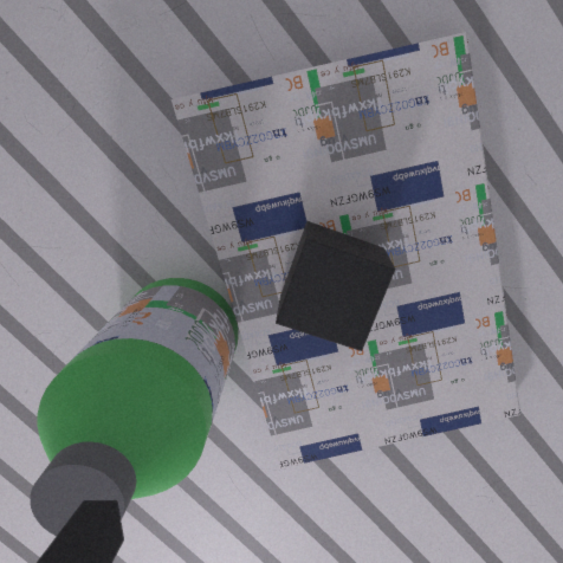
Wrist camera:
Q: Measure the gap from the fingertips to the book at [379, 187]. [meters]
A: 0.199 meters
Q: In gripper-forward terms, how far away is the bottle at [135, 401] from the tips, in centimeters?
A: 8.8 centimeters
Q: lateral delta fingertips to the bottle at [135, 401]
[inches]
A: Left by 3.2 inches
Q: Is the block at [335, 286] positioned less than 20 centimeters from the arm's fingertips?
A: Yes
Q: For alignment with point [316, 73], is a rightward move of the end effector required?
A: No
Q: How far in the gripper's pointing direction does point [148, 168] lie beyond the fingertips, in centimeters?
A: 20.5 centimeters
